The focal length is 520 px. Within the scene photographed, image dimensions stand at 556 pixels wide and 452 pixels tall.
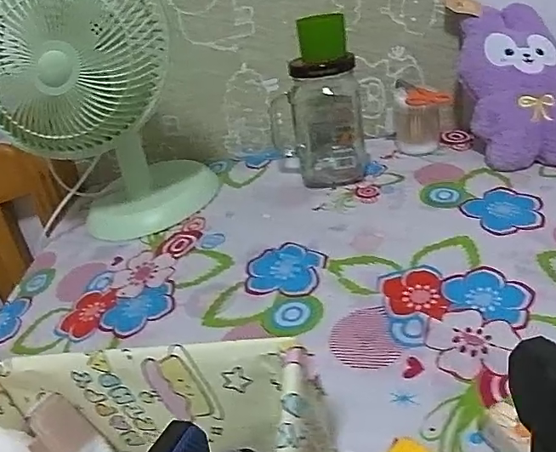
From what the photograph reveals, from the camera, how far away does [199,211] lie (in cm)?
59.9

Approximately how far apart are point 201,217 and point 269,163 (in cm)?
14.1

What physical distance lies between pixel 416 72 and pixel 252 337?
43.8 cm

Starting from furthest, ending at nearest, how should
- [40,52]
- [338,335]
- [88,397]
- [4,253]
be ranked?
[4,253], [40,52], [338,335], [88,397]

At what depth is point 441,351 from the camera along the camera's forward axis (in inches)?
13.19

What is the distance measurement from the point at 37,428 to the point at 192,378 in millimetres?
91

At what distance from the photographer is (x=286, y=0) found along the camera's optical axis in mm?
624

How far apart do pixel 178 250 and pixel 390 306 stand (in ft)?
0.780

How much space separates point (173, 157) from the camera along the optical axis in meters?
0.734

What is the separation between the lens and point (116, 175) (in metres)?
0.738

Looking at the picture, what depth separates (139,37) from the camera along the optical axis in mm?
453

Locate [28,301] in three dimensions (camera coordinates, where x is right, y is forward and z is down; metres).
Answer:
(-0.272, 0.513, 0.071)

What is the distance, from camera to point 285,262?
470mm

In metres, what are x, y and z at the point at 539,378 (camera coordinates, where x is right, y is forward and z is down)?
(0.044, 0.078, 0.026)

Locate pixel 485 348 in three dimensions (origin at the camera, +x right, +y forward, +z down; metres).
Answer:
(0.137, 0.324, 0.082)

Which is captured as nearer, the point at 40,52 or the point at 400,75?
the point at 40,52

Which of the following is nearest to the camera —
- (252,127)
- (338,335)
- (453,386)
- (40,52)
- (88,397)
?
(88,397)

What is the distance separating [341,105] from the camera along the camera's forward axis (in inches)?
21.34

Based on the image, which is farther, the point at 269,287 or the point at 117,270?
the point at 117,270

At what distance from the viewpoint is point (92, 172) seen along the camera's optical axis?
29.54 inches

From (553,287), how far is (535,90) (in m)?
0.271

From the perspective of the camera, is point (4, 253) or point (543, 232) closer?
point (543, 232)

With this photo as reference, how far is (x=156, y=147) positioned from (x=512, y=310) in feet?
1.762
